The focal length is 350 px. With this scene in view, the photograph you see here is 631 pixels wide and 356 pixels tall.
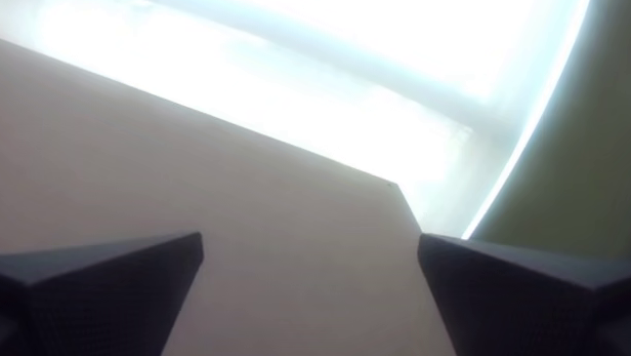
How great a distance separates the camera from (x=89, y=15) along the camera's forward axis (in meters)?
0.559

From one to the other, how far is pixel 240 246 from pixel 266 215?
0.064 m

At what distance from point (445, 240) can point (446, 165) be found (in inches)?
27.38

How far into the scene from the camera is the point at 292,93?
0.656 m

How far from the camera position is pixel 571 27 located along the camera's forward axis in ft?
1.922

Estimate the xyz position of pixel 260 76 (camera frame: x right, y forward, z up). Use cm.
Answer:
(-10.3, 63.9, 19.0)

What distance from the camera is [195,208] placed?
32.1 centimetres

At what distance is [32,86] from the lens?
0.362 m

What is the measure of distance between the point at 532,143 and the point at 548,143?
1.77 inches

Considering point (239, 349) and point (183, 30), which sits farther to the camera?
point (183, 30)

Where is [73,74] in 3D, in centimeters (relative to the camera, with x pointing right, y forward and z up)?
(-38.8, 44.7, 15.8)

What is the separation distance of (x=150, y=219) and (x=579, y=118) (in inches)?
31.17

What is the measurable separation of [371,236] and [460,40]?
448mm

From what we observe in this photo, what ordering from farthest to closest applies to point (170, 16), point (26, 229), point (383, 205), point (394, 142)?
1. point (394, 142)
2. point (170, 16)
3. point (383, 205)
4. point (26, 229)

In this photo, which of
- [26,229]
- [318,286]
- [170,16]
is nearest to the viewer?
[26,229]

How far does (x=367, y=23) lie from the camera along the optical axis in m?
0.597

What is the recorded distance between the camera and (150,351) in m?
0.074

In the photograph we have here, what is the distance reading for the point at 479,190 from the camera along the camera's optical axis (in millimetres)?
773

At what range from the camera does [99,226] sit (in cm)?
24.3

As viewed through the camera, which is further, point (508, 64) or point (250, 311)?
point (508, 64)

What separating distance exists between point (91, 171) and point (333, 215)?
273 mm

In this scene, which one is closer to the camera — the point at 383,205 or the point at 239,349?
the point at 239,349

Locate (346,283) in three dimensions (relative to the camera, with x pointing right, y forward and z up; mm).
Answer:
(29, 315, -98)
